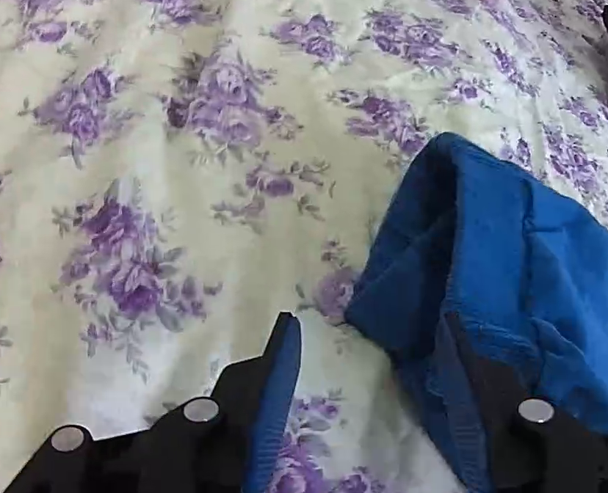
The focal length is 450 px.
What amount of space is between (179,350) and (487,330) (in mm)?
97

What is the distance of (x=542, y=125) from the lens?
0.986 feet

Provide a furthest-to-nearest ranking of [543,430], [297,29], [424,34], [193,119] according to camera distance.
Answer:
[424,34]
[297,29]
[193,119]
[543,430]

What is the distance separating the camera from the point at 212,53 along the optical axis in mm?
211

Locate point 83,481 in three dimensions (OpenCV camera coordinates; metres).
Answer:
(-0.039, 0.040, 0.064)

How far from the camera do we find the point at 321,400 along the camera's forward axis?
0.144 metres

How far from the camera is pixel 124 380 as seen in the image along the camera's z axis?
126 millimetres

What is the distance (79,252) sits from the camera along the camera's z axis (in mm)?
139

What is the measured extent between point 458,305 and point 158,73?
16.8 centimetres

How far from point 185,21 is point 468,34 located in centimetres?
21.4

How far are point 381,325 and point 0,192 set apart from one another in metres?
0.151

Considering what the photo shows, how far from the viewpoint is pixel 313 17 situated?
0.855ft

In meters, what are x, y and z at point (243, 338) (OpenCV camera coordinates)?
(-0.021, 0.031, 0.150)

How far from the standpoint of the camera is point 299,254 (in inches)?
6.83

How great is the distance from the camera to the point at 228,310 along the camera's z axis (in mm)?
154

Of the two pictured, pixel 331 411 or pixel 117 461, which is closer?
pixel 117 461

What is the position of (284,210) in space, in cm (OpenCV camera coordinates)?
(-0.8, -1.5, 18.2)

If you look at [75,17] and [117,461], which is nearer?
[117,461]

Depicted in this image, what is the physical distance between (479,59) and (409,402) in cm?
25.4

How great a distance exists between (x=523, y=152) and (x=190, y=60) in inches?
8.43

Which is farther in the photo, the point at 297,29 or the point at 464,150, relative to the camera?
the point at 297,29

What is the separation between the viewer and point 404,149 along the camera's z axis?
22.3 centimetres

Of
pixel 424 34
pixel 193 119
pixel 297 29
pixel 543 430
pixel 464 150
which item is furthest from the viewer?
pixel 424 34
